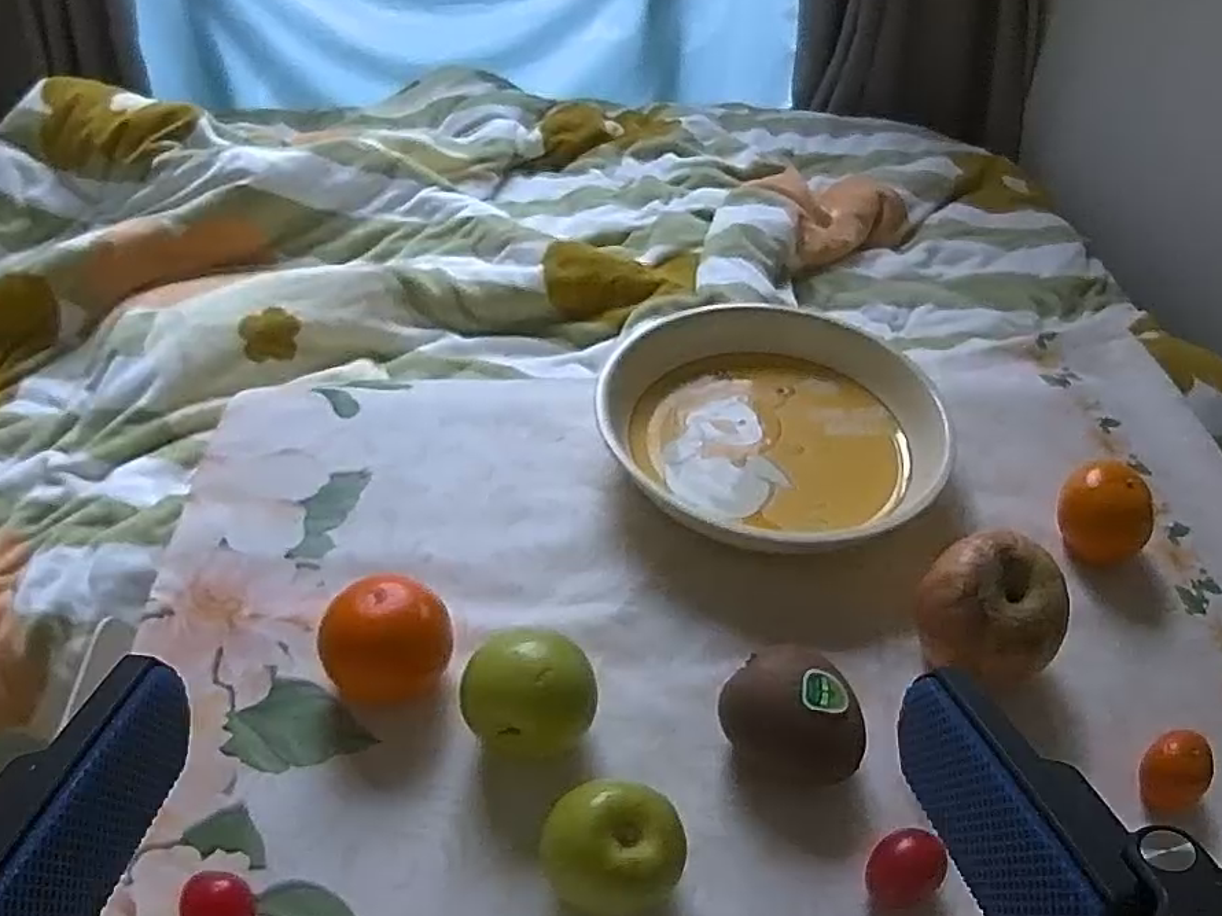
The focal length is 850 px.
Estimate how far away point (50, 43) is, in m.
1.250
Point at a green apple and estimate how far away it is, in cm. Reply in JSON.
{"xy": [527, 691], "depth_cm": 30.5}
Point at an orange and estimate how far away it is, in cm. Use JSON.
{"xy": [383, 639], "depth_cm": 33.2}
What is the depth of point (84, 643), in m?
0.600
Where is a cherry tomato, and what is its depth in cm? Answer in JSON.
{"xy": [218, 913], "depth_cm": 25.5}
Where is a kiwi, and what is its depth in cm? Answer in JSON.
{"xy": [792, 714], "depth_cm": 30.1}
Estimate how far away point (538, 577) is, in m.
0.406
